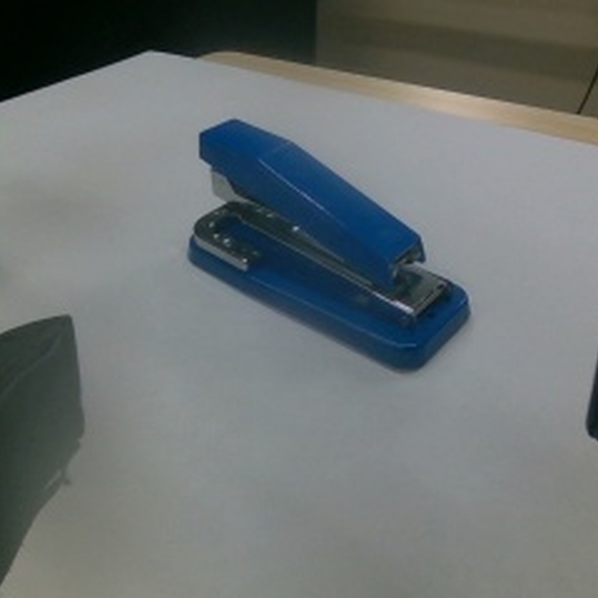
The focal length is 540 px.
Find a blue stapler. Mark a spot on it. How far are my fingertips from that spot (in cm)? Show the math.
Where the fingertips would meet: at (328, 339), depth ~ 11.2 cm
Blue stapler: at (302, 242), depth ~ 23.4 cm
Forward = object depth - fingertip depth = 23.4 - 11.2 = 12.2 cm
Right of the fingertips ~ -0.1 cm
Down from the fingertips ~ -3.3 cm
Distance = sqrt(forward**2 + right**2 + down**2) = sqrt(12.2**2 + (-0.1)**2 + (-3.3)**2) = 12.6 cm
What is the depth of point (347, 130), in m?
0.380
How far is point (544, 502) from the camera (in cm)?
16.0
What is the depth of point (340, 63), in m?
1.600
